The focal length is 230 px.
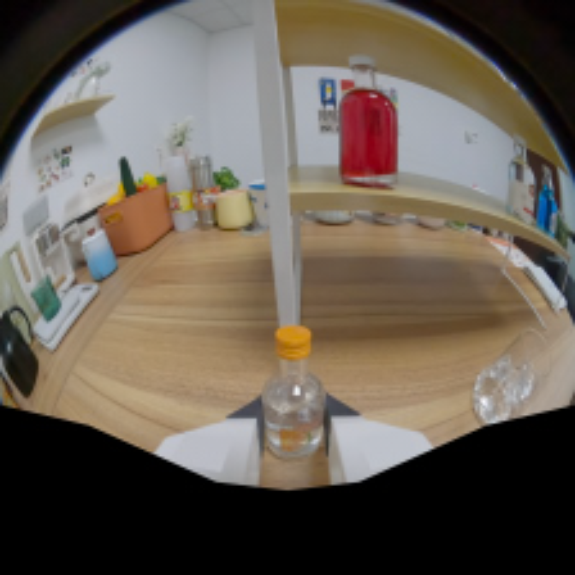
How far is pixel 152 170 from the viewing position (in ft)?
2.982

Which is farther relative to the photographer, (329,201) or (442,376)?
(442,376)

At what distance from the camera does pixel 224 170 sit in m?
1.162

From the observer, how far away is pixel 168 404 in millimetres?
170

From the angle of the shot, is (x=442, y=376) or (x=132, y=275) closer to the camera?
(x=442, y=376)

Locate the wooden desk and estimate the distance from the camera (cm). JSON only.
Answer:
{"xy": [386, 322], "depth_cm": 24.7}

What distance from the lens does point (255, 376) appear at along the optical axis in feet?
0.659

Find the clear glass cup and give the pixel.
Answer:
(501, 388)

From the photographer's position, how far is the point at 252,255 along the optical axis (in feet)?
1.338

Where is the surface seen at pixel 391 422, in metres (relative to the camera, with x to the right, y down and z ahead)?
(0.087, 0.111, 0.148)

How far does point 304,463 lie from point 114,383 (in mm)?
218

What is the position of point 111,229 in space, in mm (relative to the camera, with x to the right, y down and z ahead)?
(-456, -154, 429)

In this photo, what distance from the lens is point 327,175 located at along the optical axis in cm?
16.7

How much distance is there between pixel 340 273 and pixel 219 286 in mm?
186

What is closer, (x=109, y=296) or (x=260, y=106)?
(x=260, y=106)

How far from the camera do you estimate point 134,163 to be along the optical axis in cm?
74.8

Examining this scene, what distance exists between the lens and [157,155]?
0.919 metres

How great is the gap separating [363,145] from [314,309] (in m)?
0.203

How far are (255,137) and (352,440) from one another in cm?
201.8
